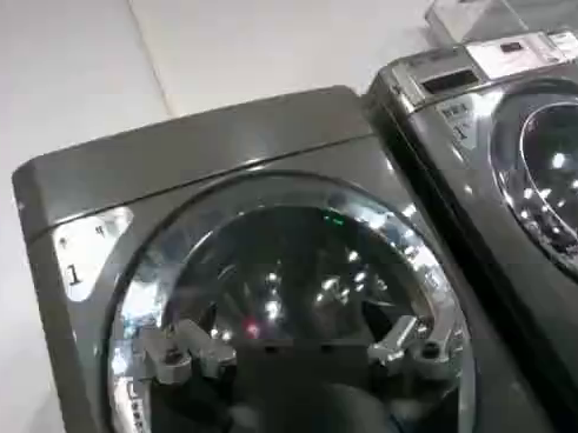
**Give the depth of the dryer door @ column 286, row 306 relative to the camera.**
I'd say 624 millimetres.

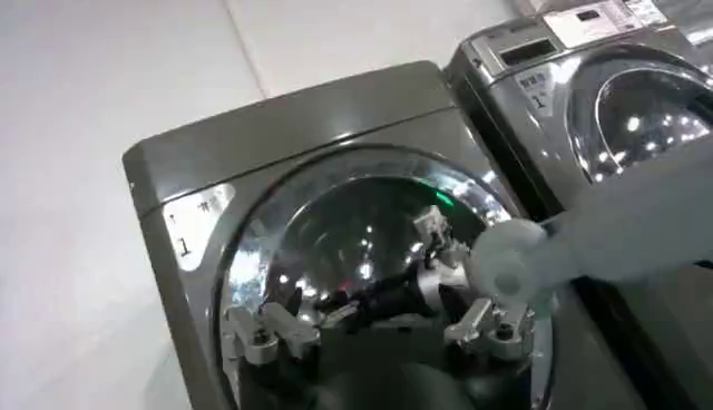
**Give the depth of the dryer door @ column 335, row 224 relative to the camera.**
I'd say 642 millimetres.

